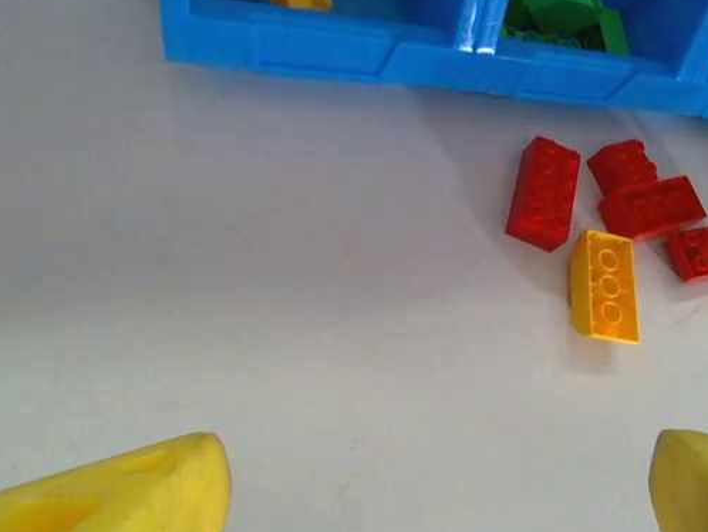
Prompt: After turning this image 90 degrees to the left, is the yellow brick seen at (602, 273) in the top or bottom half?
(A) top (B) bottom
Response: (A)

Prompt: To centre the red lego brick seen at (548, 174) in the photo, should the camera be panned right or left?
(A) right (B) left
Response: (A)

Prompt: If the yellow brick seen at (602, 273) were dragged vertically to the bottom of the photo, would the bottom-left quarter contain it?
(A) yes (B) no
Response: (B)

Prompt: Reading the photo left to right like a line of English text, do you come to the red lego brick seen at (548, 174) after or before the photo's centre?
(A) after (B) before
Response: (A)

